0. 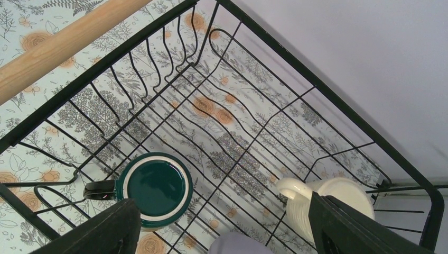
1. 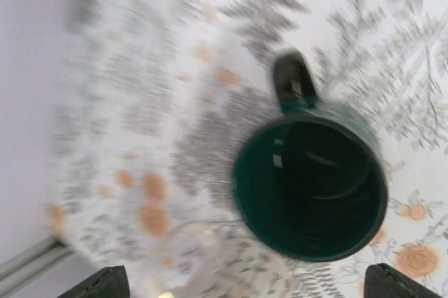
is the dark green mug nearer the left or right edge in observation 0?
Left.

